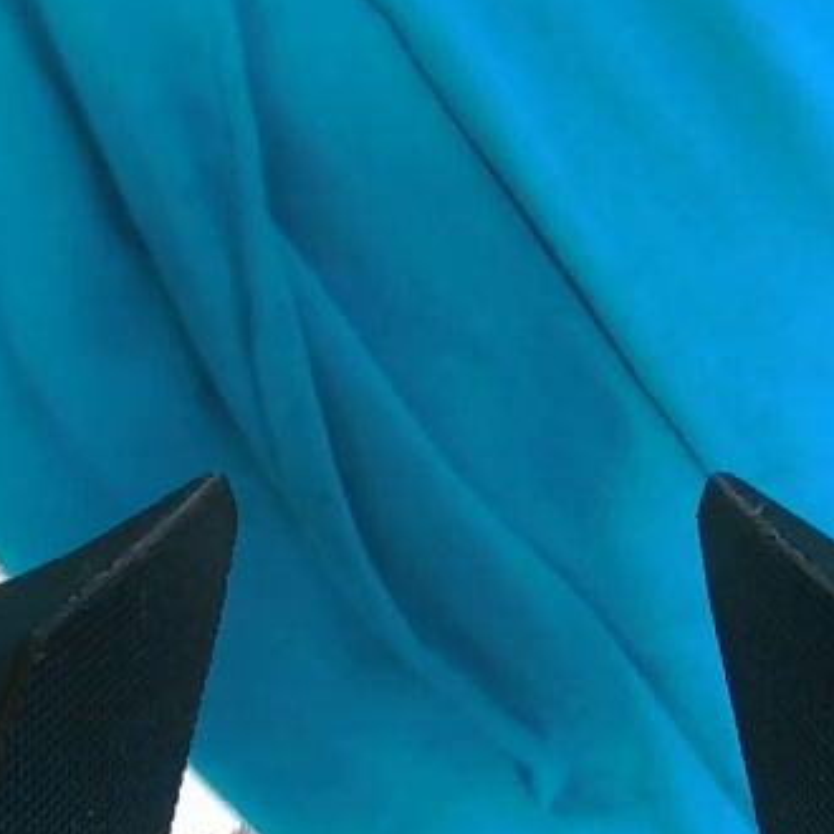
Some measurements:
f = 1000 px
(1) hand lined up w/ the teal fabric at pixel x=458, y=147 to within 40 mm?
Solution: Yes
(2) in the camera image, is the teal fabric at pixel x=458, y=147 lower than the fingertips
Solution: No
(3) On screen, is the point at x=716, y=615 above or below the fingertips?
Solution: Below
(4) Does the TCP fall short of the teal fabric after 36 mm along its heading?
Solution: Yes
